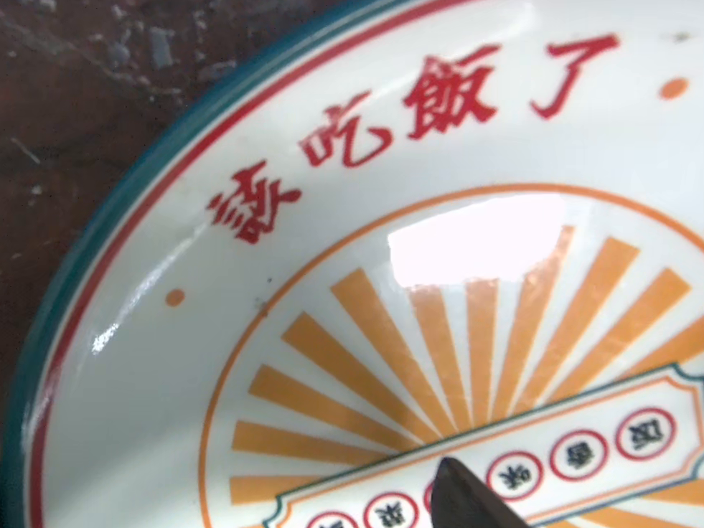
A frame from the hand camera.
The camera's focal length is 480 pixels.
[request] What distance is point (399,304) from the camera at?
[reply] About 104mm.
[request] Depth estimate for point (275,396), please.
[reply] About 104mm.
[request] What margin of depth does point (367,488) have over point (336,250)?
[reply] About 23mm.
[request] From where this photo was taken, how far away is point (181,472)?
[reply] About 102mm.
[request] depth from camera for point (399,280)
[reply] About 102mm.
[request] Depth reading at point (265,293)?
[reply] About 94mm.
[request] Next, the distance between point (275,396) and point (399,280).
[reply] About 34mm.
